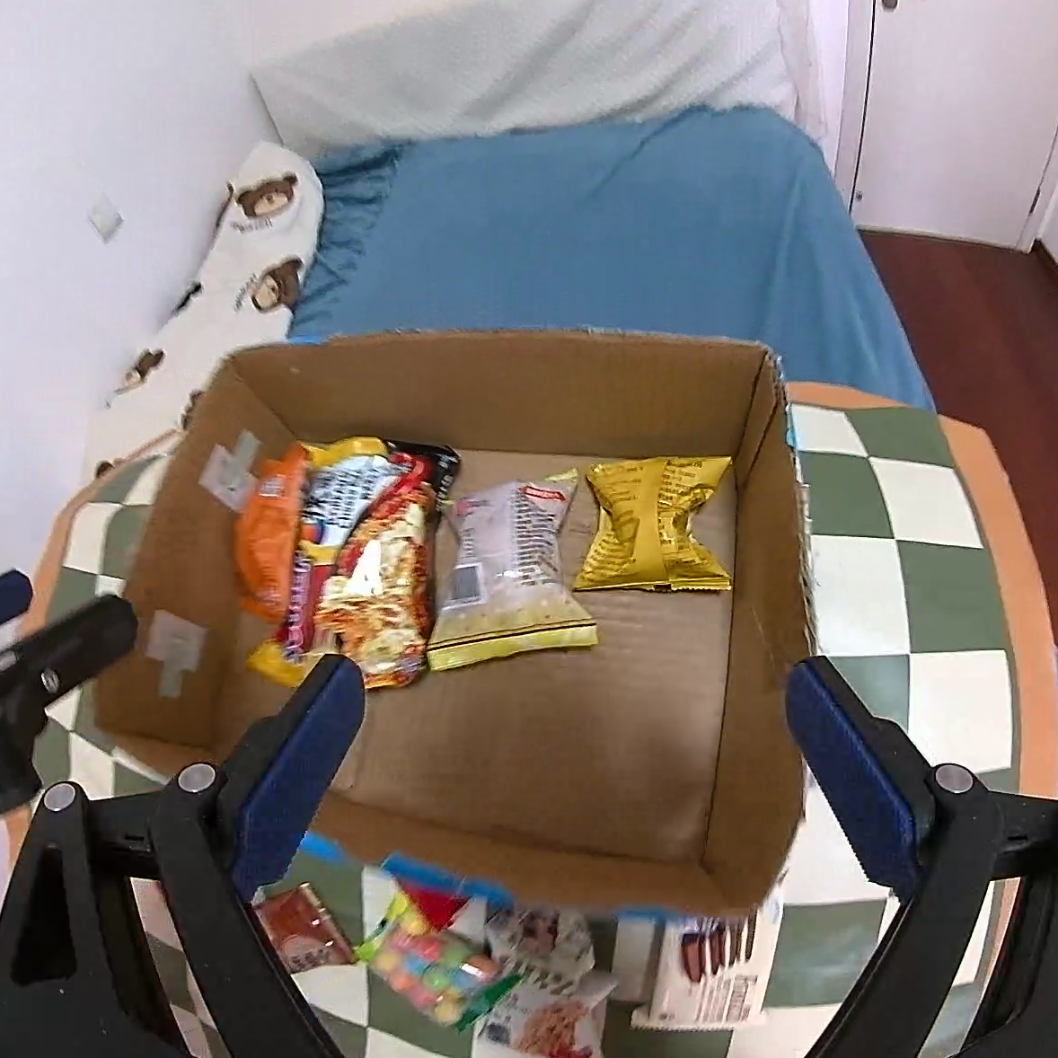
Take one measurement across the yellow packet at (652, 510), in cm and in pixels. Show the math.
True span ≈ 7.0 cm
Opposite edges: (652, 458), (652, 588)
Apparent span = 588 - 458 = 130 px
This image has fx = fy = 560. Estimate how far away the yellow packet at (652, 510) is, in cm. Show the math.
Distance = focal length · true span / apparent span = 560 · 7.0 / 130 = 30.2 cm
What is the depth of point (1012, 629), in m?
0.265
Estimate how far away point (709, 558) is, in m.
0.283
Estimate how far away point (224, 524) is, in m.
0.311
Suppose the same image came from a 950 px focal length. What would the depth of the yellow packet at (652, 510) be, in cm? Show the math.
Distance = focal length · true span / apparent span = 950 · 7.0 / 130 = 51.2 cm
